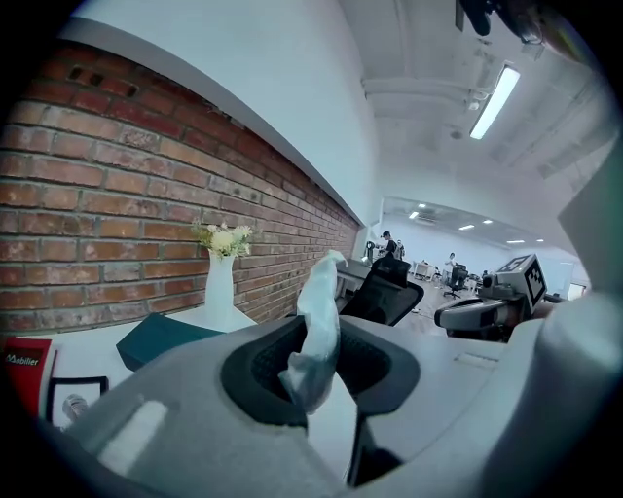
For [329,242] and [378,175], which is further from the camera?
[378,175]

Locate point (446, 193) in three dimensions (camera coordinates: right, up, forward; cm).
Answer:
(240.3, 97.9, 204.5)

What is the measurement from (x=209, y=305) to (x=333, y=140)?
1044 mm

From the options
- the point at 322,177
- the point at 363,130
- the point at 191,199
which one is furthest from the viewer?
the point at 363,130

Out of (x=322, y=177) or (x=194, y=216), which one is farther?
(x=322, y=177)

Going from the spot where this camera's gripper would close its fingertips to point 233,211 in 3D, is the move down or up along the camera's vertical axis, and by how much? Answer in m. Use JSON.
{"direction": "up", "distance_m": 0.190}

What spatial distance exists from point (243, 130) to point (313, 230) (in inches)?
32.21

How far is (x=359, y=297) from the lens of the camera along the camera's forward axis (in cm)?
115.9

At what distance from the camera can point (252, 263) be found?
2.187 feet

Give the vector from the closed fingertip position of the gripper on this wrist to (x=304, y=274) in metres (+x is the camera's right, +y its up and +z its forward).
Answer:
(-0.088, -0.176, 1.071)

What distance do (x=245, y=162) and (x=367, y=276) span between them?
3.925ft

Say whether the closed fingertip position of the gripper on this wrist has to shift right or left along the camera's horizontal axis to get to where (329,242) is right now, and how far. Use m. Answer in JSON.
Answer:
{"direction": "right", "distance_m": 0.154}

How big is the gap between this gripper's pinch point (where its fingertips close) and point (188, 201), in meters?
0.509

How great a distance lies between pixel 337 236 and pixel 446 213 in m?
6.020

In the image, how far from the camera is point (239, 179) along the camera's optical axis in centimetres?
50.6

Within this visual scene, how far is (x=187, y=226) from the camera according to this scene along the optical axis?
1.239 ft

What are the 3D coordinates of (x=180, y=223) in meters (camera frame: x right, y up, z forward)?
(-0.409, 0.072, 0.356)

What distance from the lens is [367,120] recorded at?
142.2 cm

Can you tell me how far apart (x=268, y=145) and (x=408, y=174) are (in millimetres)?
2840

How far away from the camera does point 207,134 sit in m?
0.343

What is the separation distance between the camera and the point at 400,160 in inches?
94.47

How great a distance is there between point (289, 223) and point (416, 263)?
253.14 inches

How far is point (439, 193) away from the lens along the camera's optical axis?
2.108 metres

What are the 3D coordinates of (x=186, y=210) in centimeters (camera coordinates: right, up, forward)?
(-39.5, 11.2, 36.4)

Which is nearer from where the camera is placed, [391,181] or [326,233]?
[326,233]

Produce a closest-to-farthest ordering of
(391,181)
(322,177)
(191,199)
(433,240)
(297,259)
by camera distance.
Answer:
(191,199), (322,177), (297,259), (391,181), (433,240)

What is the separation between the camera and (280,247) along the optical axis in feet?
2.753
